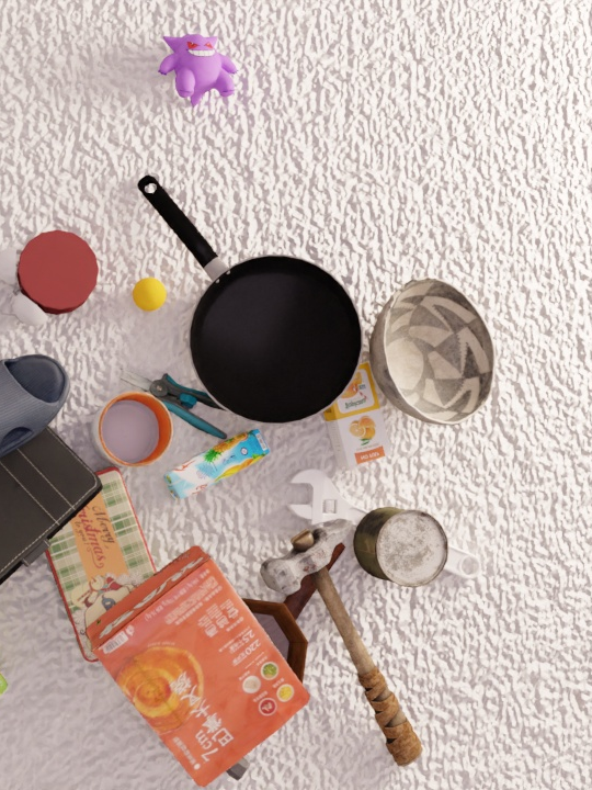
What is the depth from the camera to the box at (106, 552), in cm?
115.5
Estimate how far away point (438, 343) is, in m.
1.185
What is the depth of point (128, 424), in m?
1.101
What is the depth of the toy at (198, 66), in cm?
121.5
